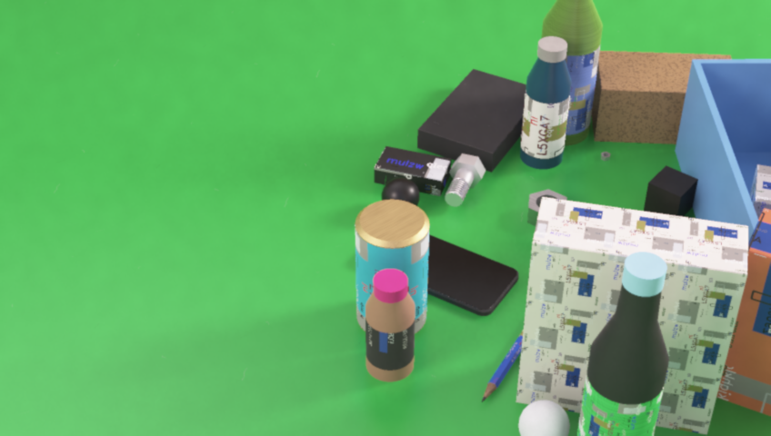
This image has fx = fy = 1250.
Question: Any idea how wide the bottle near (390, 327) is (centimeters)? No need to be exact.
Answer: Just about 4 centimetres.

